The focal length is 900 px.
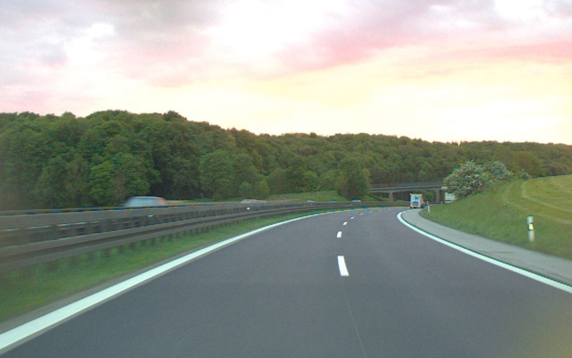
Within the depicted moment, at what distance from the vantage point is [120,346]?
928cm

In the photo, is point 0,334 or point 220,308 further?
point 220,308

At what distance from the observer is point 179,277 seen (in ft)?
55.9

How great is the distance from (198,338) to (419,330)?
2572mm

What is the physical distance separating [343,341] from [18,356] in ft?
10.9

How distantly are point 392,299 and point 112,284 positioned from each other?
16.7 feet

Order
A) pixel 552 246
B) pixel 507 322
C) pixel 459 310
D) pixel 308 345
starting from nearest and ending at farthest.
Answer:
pixel 308 345, pixel 507 322, pixel 459 310, pixel 552 246

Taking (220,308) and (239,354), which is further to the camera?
(220,308)

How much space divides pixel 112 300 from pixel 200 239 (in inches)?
673

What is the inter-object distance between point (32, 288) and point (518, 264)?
1234 cm

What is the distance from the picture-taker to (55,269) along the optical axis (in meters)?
16.0

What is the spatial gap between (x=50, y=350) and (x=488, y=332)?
15.9ft

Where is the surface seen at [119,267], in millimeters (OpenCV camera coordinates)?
(-3350, 1703, 18411)

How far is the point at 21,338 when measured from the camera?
9.76 m

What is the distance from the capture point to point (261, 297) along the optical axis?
13.9 metres

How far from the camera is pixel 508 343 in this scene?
9.52 metres

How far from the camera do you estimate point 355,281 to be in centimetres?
1670

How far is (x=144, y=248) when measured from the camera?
23.0 m

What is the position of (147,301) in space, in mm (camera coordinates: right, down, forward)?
(-2044, 1728, 13442)

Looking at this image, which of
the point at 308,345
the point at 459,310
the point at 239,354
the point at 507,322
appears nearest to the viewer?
the point at 239,354

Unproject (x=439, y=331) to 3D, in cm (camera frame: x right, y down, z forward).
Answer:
(180, 171, 1044)

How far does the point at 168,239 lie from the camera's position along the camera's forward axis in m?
28.2

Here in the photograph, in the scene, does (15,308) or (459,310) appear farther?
(459,310)
